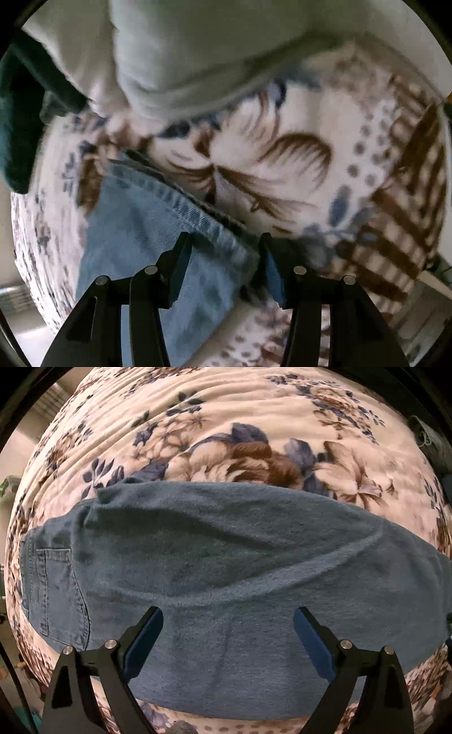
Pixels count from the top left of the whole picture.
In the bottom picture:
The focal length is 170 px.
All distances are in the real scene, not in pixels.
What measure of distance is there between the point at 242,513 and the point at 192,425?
149 millimetres

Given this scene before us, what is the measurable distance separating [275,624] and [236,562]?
6.2cm

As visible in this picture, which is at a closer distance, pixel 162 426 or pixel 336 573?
pixel 336 573

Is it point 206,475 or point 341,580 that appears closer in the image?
point 341,580

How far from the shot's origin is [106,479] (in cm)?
17.2

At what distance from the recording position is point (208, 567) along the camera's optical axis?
5.56 inches

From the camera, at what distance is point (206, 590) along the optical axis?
0.141 m

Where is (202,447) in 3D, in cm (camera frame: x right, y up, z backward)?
(-2.9, 12.4, -16.4)

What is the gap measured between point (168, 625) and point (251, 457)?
0.184 metres

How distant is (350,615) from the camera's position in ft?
0.413

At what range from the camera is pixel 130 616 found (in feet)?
0.475

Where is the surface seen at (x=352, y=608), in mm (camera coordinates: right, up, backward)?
(116, -47, -127)

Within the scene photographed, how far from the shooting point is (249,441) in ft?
0.526

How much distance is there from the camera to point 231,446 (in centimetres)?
16.1

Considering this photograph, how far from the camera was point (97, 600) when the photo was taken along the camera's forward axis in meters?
0.149

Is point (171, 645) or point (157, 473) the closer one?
point (171, 645)

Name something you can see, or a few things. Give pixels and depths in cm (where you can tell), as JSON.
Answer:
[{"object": "stitched back pocket", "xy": [57, 590]}, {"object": "cream blanket", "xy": [254, 424], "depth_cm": 16.3}, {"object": "blue denim pants", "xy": [226, 565], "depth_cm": 14.0}]

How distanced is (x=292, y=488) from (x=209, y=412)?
15.7 cm
